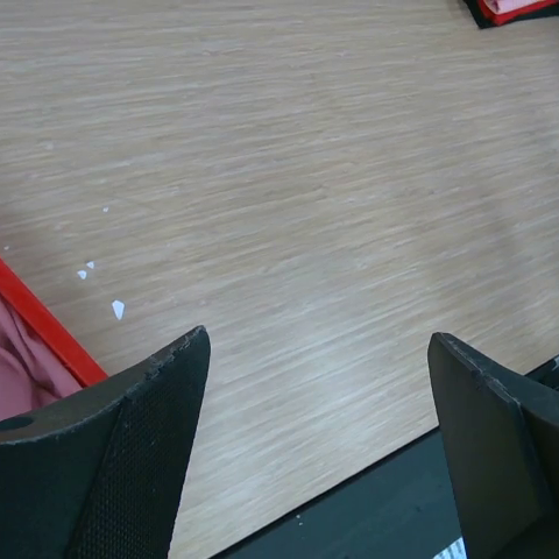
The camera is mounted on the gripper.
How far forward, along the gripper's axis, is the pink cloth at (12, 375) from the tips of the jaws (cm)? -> 6.1 cm
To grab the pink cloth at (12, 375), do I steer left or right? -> Left
